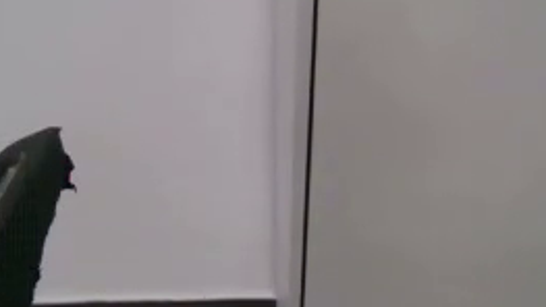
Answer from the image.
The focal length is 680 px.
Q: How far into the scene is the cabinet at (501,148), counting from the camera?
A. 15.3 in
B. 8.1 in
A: A. 15.3 in
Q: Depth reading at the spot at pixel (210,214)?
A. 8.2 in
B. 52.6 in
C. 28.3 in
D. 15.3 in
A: C. 28.3 in
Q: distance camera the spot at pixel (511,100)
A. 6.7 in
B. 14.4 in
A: B. 14.4 in
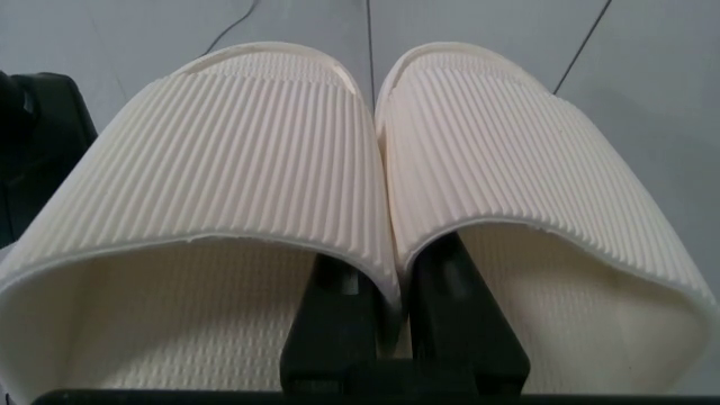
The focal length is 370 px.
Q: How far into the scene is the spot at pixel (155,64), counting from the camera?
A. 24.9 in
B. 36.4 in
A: B. 36.4 in
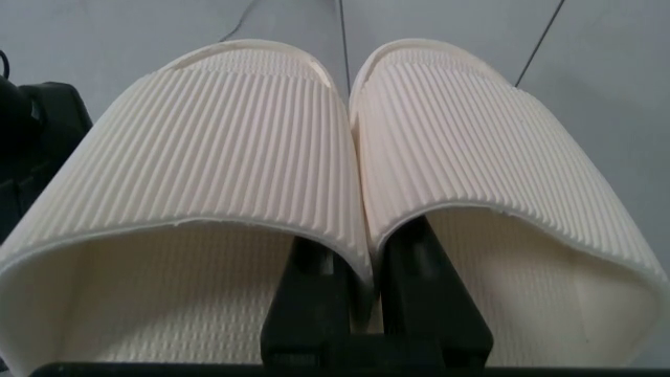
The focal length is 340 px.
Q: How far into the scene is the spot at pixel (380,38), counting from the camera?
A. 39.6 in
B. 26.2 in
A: B. 26.2 in
